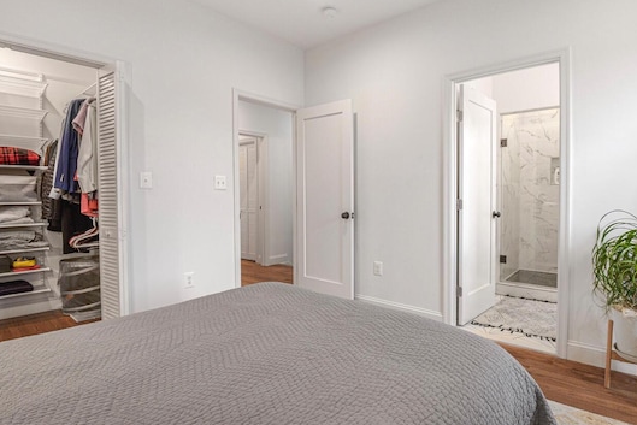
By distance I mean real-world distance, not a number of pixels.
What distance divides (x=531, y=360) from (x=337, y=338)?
1.98 metres

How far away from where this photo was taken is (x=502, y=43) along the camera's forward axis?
263 cm

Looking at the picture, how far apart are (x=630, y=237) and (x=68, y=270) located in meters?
4.27

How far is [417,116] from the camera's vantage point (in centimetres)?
313

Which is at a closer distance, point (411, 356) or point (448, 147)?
point (411, 356)

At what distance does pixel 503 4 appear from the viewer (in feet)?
8.57

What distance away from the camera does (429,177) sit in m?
3.06

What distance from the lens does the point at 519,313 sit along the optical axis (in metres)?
3.38

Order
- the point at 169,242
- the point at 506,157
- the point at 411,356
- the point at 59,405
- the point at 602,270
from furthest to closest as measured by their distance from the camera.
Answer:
the point at 506,157 > the point at 169,242 > the point at 602,270 > the point at 411,356 > the point at 59,405

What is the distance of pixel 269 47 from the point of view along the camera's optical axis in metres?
3.60

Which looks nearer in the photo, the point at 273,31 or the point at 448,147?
the point at 448,147

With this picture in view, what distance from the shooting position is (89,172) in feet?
9.32

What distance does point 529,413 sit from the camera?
42.3 inches

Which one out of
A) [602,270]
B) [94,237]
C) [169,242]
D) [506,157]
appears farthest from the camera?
[506,157]

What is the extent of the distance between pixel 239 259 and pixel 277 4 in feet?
7.22

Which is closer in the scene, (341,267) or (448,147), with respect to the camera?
(448,147)

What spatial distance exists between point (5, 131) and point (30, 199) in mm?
658

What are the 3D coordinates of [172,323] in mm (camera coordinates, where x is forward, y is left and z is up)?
(1351, 524, -401)

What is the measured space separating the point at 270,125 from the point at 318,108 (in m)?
2.33

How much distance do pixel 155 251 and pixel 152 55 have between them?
1462mm

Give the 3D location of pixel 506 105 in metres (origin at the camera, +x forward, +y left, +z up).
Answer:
(4.07, -2.15, 1.22)

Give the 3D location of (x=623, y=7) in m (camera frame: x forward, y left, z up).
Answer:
(2.14, -1.86, 1.25)

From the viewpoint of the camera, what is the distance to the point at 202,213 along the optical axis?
10.2 ft
